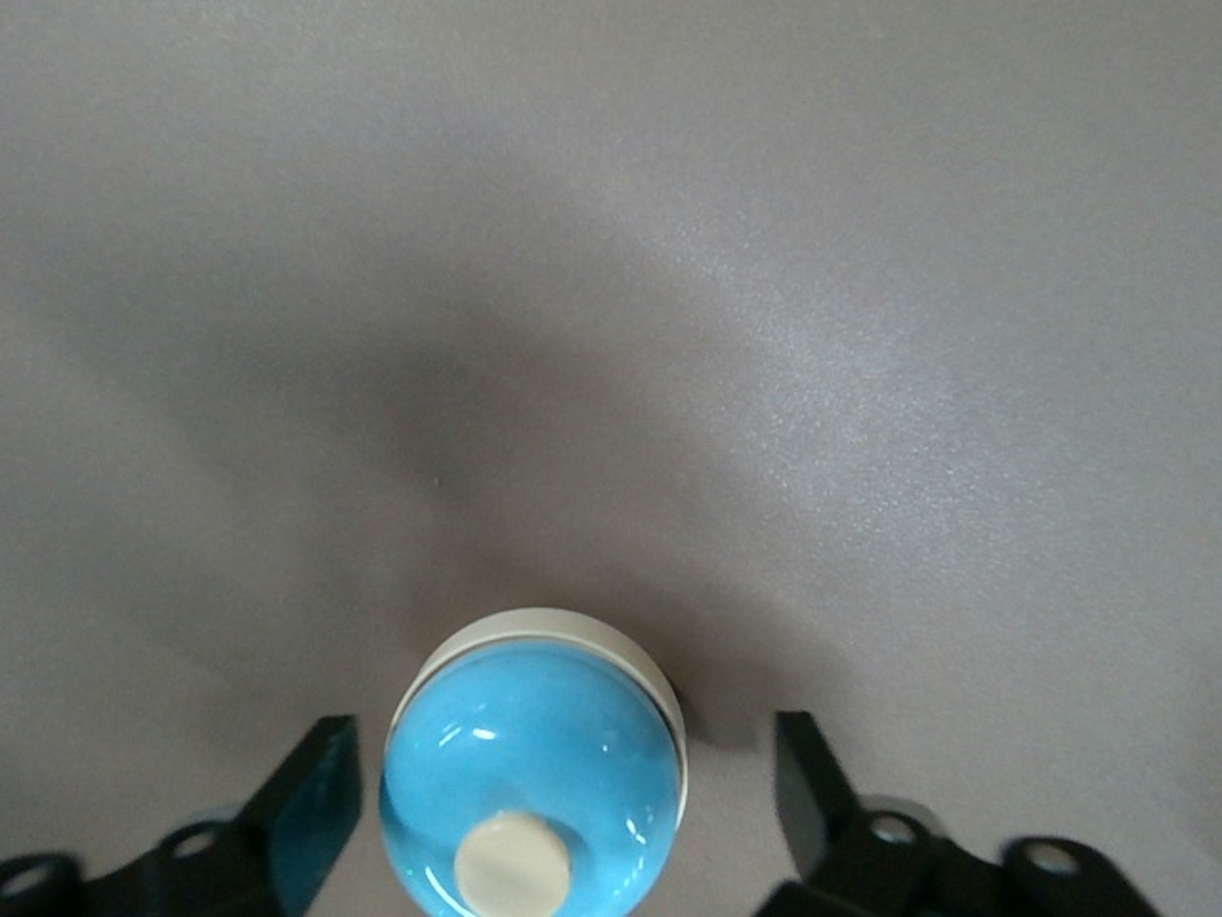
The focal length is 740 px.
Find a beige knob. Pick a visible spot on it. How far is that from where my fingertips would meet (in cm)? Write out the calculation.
Where the fingertips would meet: at (566, 730), depth ≈ 16.4 cm
Beige knob: at (510, 864), depth ≈ 12.0 cm
Ahead = object depth - fingertip depth = 12.0 - 16.4 = -4.4 cm
Right of the fingertips ≈ -0.6 cm
Down from the fingertips ≈ 0.6 cm
Total distance = √(ahead² + right² + down²) = √((-4.4)² + (-0.6)² + 0.6²) = 4.5 cm
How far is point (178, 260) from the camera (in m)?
0.15
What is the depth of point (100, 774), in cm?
16.4
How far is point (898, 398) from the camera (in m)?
0.15
